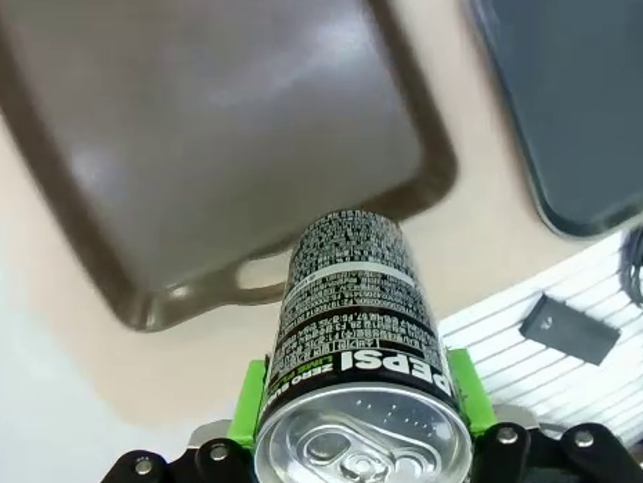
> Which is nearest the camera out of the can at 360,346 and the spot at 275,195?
the can at 360,346
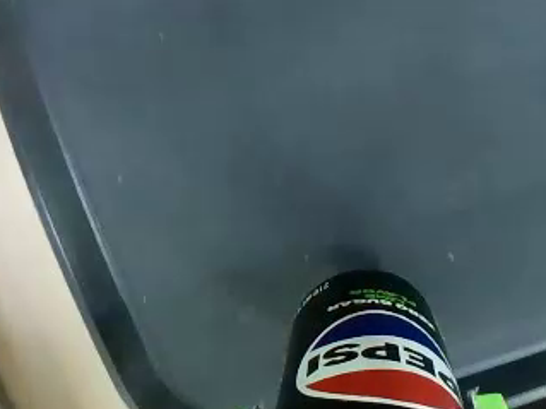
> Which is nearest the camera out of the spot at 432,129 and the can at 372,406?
the can at 372,406
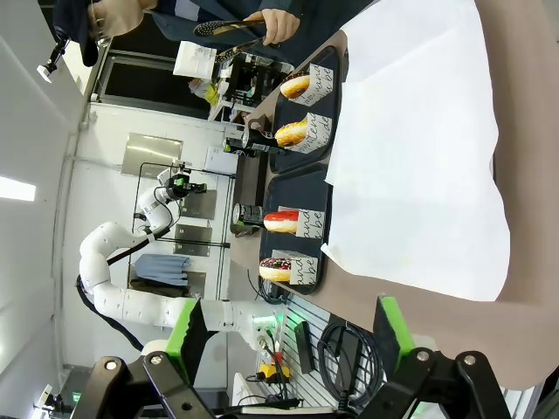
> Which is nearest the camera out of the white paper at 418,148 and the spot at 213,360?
the white paper at 418,148
